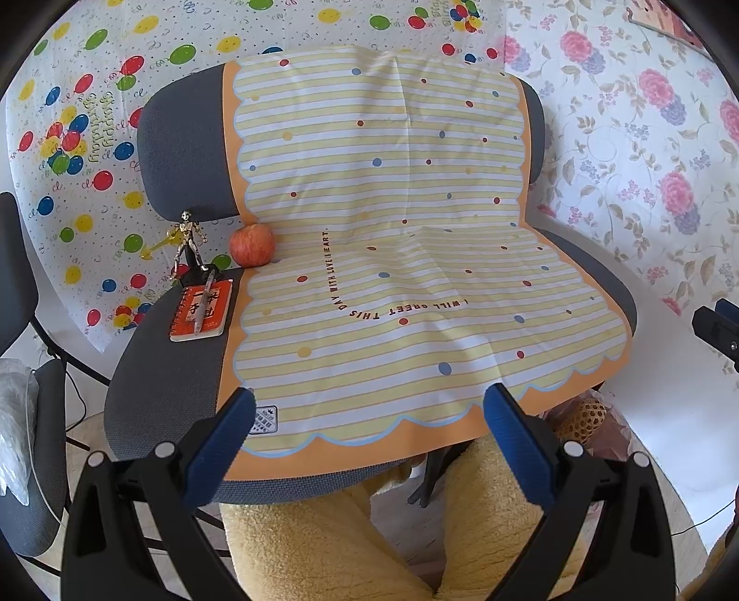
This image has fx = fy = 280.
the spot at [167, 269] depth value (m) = 0.53
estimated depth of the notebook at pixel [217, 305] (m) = 0.34
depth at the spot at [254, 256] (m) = 0.41
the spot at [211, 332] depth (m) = 0.31
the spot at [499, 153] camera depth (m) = 0.46
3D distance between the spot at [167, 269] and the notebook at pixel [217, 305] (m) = 0.34
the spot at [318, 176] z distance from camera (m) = 0.40
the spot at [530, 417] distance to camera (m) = 0.08
